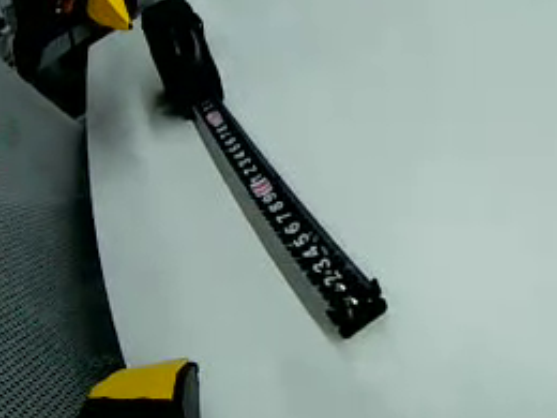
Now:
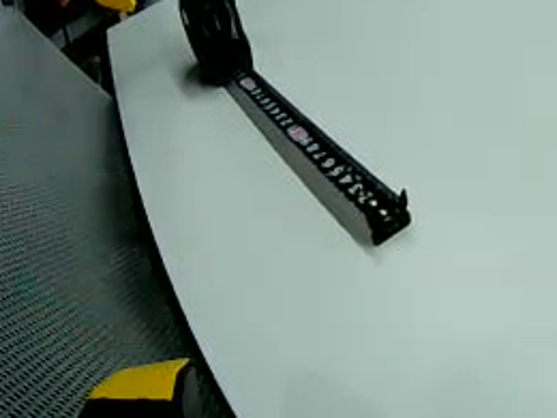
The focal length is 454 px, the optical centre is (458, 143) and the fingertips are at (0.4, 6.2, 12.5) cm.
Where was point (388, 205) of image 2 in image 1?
[358, 291]
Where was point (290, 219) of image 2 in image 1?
[249, 295]
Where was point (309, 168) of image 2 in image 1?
[270, 233]
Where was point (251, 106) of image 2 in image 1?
[215, 146]
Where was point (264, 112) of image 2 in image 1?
[227, 156]
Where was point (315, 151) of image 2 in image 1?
[279, 211]
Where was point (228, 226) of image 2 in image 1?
[182, 297]
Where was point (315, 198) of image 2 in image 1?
[277, 268]
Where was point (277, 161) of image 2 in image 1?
[238, 214]
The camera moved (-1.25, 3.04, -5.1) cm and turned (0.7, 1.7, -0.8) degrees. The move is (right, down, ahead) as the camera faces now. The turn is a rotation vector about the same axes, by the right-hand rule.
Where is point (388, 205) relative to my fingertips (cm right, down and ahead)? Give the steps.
Match in image 1: (358, 291)
Lens distortion: small
Without the rotation = (358, 291) rotated by (-0.7, -1.7, 0.8) degrees = (341, 297)
Shift in y = 297 − 205 = 92 px
Pixels from centre = 297 − 143 = 154 px
Depth = (focal length × move down − pixels from centre × move ahead) ÷ shift = (454 × 3.04 − 154 × (-5.1)) ÷ 92 = (1380.16 − (-785.4)) ÷ 92 = 2165.56 ÷ 92 = 23.5 cm
Right of the camera = (x − centre x) × depth ÷ focal length = (388 − 458) × 23.5 ÷ 454 = -3.6 cm
Down from the camera = (y − centre y) × depth ÷ focal length = (205 − 143) × 23.5 ÷ 454 = 3.2 cm
Offset = (right, down, depth) − fingertips = (-3.6, 3.2, 23.5) − (0.4, 6.2, 12.5) = (-4.0, -3.0, 11.0) cm
Would closing now pinch that exact spot? no
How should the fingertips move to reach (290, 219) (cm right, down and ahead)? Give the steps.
Match in image 1: (249, 295)
Lens distortion: too large to triangulate
Estimated depth ≈ 24.1 cm
Right of the camera ≈ -9.5 cm
Down from the camera ≈ 4.3 cm
Offset = (right, down, depth) − fingertips = (-9.5, 4.3, 24.1) − (0.4, 6.2, 12.5) = (-9.9, -1.9, 11.6) cm
Would closing now pinch that exact spot? no
